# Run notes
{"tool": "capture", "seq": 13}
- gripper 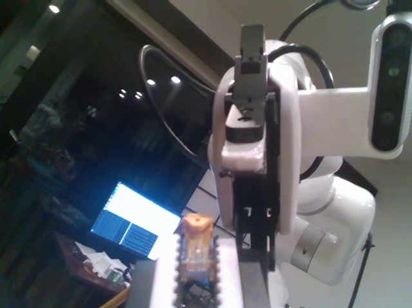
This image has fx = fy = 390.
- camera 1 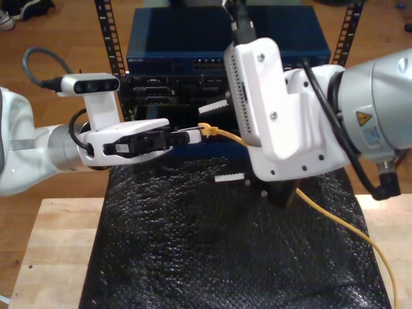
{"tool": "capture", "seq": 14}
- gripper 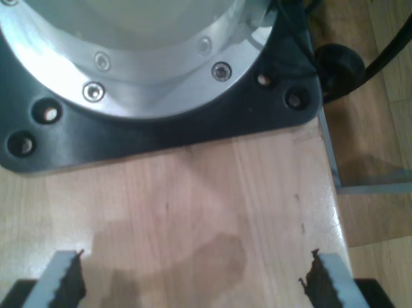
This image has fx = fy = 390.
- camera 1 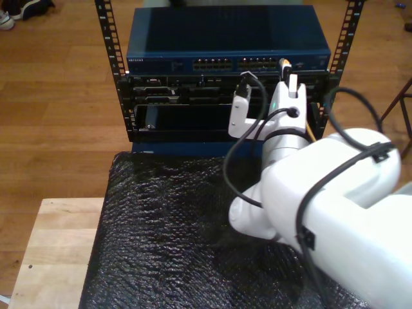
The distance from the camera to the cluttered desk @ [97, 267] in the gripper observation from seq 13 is 1.81 metres.
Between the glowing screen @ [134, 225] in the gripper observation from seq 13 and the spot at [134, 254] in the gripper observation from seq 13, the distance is 0.15 metres.
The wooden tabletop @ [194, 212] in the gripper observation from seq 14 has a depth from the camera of 0.17 metres.
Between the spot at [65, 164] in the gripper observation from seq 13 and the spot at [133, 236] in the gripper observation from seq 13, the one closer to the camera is the spot at [133, 236] in the gripper observation from seq 13.
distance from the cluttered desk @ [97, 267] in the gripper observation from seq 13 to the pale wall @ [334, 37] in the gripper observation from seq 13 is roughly 1.55 metres
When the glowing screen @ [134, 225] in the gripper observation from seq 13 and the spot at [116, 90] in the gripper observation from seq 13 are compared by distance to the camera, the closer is the glowing screen @ [134, 225] in the gripper observation from seq 13.
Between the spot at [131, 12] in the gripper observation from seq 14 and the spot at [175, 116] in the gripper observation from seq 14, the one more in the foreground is the spot at [131, 12] in the gripper observation from seq 14.
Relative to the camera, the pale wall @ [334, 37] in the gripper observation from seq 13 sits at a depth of 1.90 metres.
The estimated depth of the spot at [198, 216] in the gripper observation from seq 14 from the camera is 0.17 metres.
